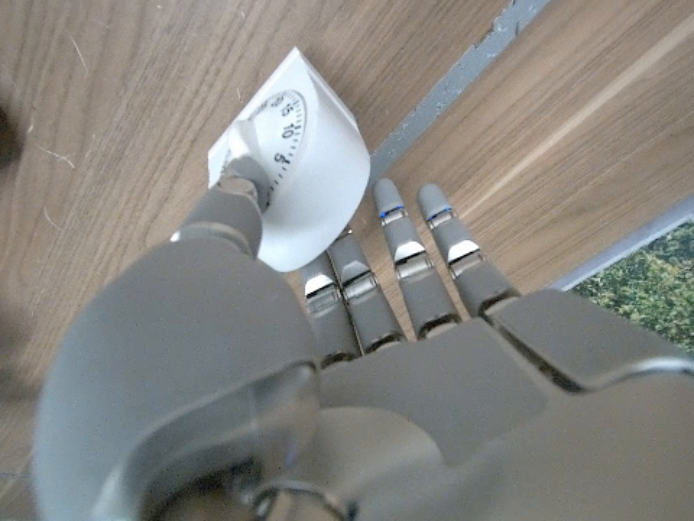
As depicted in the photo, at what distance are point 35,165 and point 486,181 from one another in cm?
34.6

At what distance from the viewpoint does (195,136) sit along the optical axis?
238 mm

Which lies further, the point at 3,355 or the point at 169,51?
the point at 3,355

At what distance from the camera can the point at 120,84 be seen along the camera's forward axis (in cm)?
21.3

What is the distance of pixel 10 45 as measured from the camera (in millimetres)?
196

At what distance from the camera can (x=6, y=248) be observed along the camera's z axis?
10.98 inches

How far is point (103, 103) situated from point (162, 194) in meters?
0.065

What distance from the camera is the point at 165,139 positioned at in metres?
0.237

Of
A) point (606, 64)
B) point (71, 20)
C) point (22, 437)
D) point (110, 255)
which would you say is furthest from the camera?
point (22, 437)

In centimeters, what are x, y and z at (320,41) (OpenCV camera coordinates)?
(-1.7, -12.7, 20.9)

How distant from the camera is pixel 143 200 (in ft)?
0.865

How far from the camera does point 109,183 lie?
0.828 feet

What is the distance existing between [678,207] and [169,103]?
477 mm

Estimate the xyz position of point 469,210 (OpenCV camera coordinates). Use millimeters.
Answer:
(116, -43, 302)

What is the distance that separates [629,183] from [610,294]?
0.369 ft

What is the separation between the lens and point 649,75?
0.240 metres

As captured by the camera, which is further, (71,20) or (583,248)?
(583,248)
